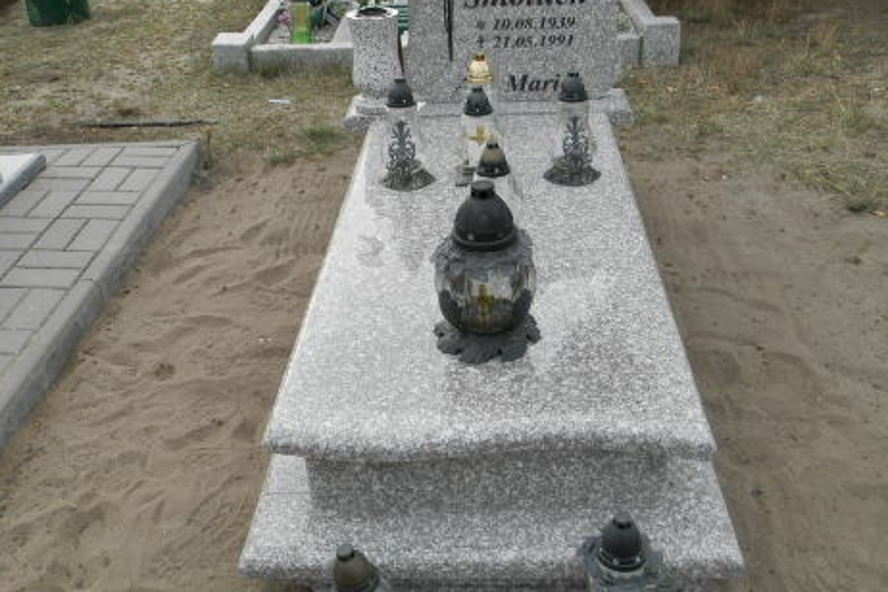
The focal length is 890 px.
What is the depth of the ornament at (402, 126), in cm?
238.0
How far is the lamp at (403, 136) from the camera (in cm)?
238.0
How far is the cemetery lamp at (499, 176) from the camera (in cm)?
214.1
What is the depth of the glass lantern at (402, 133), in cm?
238.0
